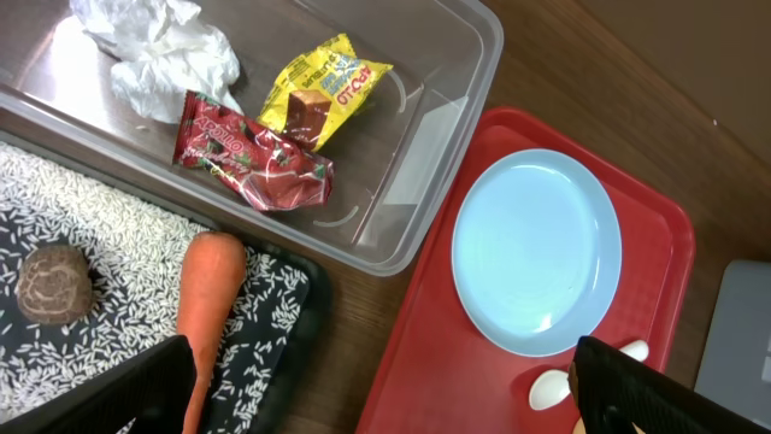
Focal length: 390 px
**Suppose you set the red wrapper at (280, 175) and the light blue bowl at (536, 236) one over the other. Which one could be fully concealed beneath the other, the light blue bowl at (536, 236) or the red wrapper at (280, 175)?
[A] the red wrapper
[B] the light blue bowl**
A

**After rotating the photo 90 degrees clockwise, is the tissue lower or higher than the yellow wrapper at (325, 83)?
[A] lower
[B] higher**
B

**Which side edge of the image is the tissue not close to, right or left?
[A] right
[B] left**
A

